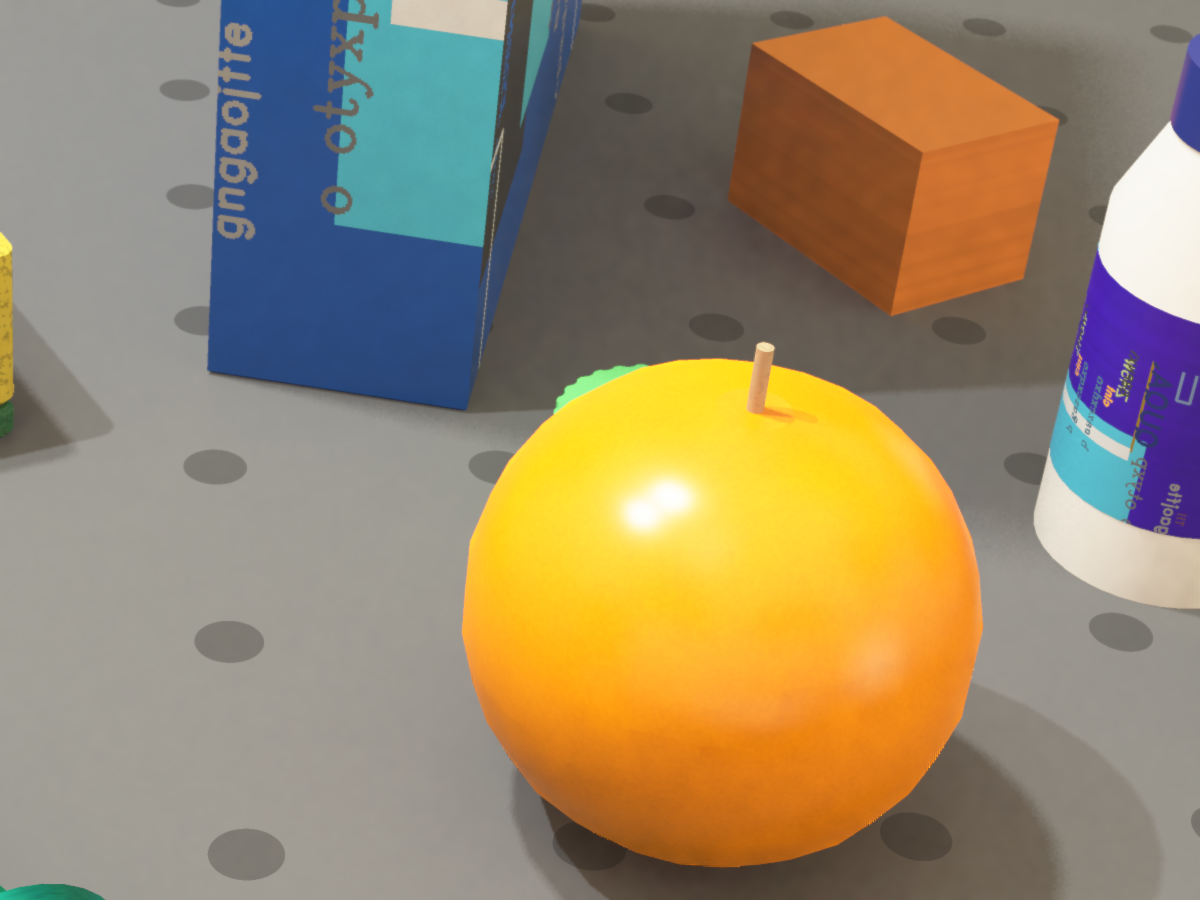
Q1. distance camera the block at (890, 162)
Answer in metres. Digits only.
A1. 0.535

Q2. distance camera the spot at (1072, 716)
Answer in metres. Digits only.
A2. 0.439

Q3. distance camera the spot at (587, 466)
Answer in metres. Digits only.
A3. 0.369

